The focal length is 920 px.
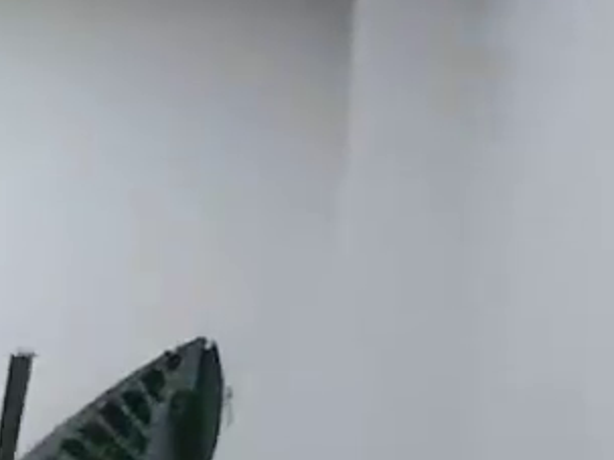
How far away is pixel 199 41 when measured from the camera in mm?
1993

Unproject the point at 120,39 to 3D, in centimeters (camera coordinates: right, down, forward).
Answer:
(-41.0, -41.9, 200.4)

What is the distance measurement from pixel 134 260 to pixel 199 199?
7.06 inches

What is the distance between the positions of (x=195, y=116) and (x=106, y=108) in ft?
0.64

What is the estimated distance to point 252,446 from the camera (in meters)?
1.72

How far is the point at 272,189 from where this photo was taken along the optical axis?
187.8cm

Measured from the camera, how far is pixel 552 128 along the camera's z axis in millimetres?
1260

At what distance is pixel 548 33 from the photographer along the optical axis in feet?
4.34

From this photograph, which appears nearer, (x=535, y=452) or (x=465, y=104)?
(x=535, y=452)

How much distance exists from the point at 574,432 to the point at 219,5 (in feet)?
4.25

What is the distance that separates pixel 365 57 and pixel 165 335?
661 millimetres

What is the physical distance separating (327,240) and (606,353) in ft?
2.88

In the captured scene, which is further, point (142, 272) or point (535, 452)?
point (142, 272)

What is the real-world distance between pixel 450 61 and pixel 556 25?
0.40 meters

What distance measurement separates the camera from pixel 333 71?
195.2cm

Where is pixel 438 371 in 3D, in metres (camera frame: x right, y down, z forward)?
(0.214, 0.230, 1.497)

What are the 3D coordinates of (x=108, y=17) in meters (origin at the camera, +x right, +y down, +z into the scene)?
(-0.441, -0.472, 2.024)

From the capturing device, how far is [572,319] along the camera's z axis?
1.11 m

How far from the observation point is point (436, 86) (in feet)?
5.47

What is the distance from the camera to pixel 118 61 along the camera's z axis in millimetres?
1989
